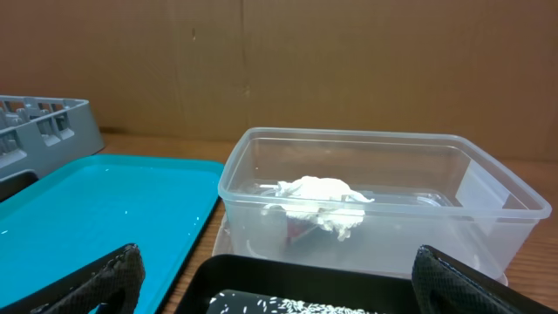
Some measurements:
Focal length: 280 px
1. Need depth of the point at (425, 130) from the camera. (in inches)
22.6 in.
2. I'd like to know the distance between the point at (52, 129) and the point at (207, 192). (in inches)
Roughly 12.7 in in a straight line.
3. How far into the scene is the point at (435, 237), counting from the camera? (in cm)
I'd estimate 26.8 cm.
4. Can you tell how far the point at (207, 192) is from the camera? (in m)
0.452 m, roughly.
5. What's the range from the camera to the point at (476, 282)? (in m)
That's 0.067 m.
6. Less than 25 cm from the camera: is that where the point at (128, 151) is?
nope
